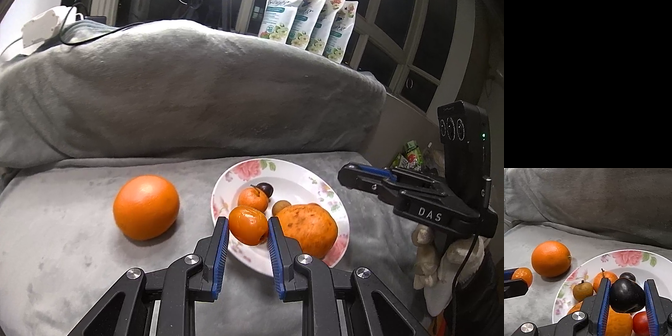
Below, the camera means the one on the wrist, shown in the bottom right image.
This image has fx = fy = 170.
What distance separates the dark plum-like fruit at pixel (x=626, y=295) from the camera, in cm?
approximately 10.5 cm
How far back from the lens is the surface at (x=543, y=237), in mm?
approximately 445 mm
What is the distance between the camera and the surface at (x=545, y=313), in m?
approximately 0.257 m
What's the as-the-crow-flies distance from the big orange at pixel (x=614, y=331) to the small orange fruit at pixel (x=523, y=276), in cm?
approximately 11.3 cm
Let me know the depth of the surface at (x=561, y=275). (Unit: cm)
approximately 31.0 cm
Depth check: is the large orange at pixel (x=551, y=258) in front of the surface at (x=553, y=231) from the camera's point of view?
yes
